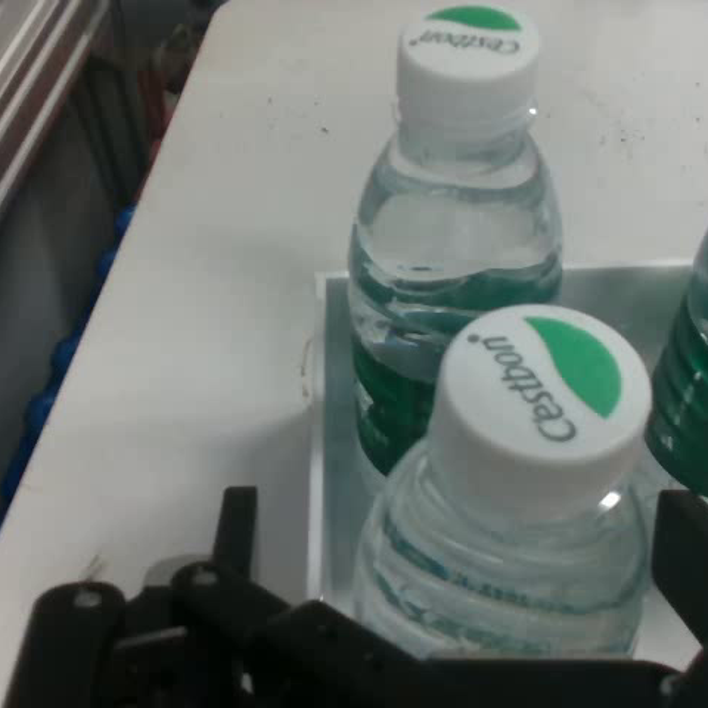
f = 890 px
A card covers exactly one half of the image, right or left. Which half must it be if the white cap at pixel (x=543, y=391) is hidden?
right
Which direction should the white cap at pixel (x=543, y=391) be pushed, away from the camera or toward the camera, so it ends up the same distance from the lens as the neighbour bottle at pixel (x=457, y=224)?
away from the camera
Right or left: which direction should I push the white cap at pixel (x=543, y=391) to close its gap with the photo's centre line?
left
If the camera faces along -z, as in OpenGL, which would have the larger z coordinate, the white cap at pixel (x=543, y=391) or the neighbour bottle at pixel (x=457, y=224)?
the white cap
